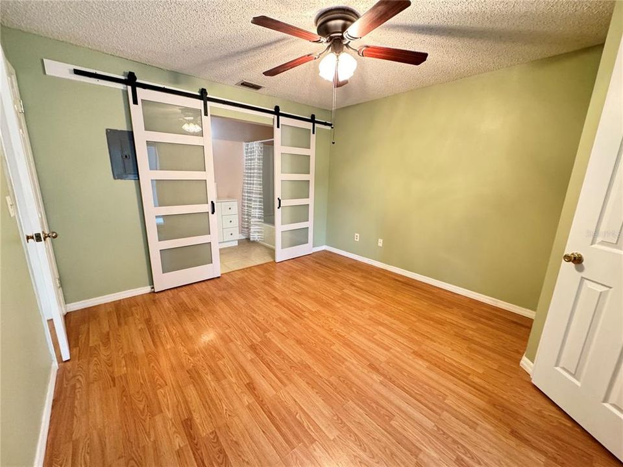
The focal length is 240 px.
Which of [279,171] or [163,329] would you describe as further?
[279,171]

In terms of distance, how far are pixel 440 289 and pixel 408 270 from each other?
47cm

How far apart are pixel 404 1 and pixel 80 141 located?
9.22ft

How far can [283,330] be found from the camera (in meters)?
2.18

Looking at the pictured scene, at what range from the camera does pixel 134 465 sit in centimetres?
115

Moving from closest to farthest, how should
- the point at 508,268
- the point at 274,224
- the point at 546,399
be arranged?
1. the point at 546,399
2. the point at 508,268
3. the point at 274,224

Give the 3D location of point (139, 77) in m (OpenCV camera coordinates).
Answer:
(-1.74, -1.58, 2.41)

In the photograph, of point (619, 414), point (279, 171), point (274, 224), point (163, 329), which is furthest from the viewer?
point (274, 224)

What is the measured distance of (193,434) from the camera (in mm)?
1290

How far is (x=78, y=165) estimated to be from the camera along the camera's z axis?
2.23 meters

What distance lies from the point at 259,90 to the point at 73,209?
7.99 feet

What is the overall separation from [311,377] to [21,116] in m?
3.03

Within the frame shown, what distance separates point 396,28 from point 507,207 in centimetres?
202

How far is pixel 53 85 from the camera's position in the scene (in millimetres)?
2051

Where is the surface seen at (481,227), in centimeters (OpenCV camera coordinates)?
(191, -6, 269)

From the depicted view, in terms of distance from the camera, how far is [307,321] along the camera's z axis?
2.32 meters

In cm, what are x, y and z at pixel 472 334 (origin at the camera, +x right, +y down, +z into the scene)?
(146, 91, 216)

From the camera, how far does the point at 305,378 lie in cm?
166

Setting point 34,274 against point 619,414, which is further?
point 34,274

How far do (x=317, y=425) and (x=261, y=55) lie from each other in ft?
9.61

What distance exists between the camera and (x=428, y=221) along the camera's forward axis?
309 cm

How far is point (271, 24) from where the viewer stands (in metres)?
1.31

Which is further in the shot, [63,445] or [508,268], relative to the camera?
[508,268]
